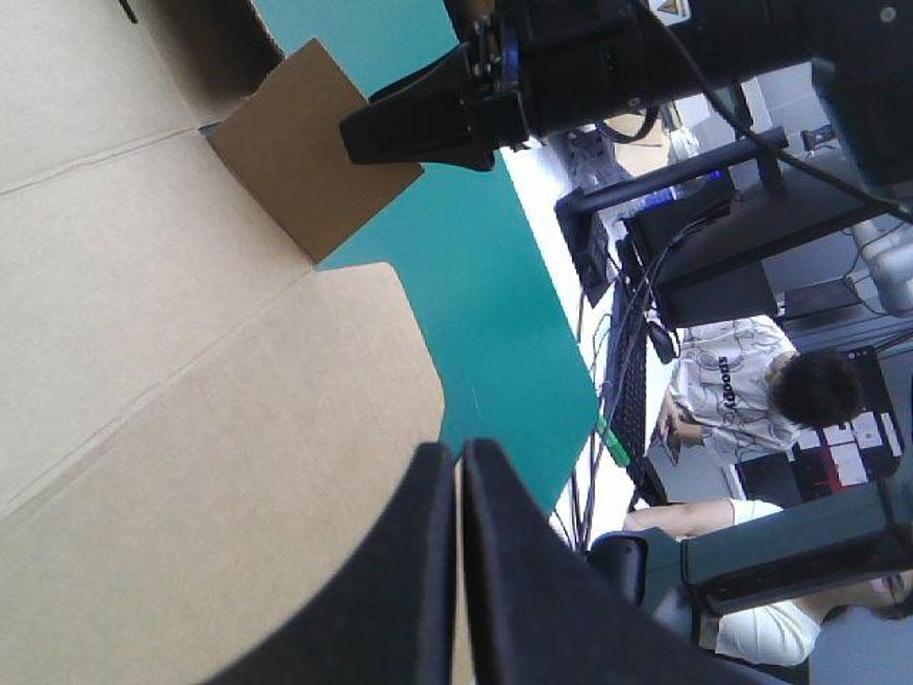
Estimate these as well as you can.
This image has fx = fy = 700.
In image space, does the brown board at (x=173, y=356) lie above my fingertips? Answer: yes
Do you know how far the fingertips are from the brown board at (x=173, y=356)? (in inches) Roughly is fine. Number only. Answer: 10
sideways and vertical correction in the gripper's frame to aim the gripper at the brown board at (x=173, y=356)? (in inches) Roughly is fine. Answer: left by 5; down by 3
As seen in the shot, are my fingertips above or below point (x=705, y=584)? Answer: above
